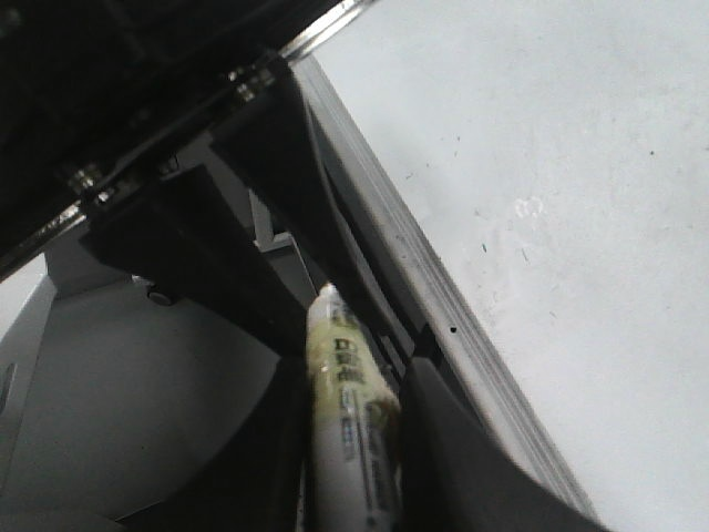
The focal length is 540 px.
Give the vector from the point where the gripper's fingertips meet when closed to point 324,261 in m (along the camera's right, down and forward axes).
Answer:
(-0.009, -0.030, 0.019)

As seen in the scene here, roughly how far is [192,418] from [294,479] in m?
1.210

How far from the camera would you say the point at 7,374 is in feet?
1.098

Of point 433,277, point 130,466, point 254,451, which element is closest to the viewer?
point 254,451

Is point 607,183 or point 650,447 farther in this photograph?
point 607,183

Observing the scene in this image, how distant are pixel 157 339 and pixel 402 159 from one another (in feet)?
3.815

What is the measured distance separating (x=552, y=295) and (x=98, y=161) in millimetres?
173

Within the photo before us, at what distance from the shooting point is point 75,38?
0.320ft

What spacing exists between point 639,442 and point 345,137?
0.211m

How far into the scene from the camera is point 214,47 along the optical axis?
0.110 metres

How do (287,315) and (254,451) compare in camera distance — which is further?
(287,315)

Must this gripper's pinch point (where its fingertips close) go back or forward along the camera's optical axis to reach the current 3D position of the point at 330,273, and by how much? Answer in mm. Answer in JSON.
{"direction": "forward", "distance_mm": 21}

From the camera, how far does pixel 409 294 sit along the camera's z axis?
26.4 centimetres

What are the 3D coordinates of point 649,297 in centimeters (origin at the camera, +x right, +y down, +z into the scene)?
(10.5, 1.6, 19.8)

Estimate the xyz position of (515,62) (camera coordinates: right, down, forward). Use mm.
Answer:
(74, -90, 256)

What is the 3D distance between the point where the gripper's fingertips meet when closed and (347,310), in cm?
3.1

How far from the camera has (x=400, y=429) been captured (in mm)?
106

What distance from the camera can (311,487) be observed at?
0.088m

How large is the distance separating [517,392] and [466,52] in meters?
0.168

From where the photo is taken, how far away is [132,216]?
122mm

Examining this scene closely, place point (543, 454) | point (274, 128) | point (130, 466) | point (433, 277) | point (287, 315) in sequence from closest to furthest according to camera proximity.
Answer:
point (274, 128)
point (287, 315)
point (543, 454)
point (433, 277)
point (130, 466)

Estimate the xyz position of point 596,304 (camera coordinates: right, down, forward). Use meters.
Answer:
(0.091, 0.019, 0.209)

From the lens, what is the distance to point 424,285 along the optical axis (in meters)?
0.257

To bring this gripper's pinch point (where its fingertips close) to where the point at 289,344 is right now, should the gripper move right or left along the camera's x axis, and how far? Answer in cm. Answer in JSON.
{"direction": "left", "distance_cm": 1.9}

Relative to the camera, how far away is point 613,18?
0.230m

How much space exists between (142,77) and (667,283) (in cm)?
18.2

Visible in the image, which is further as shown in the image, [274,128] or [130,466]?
[130,466]
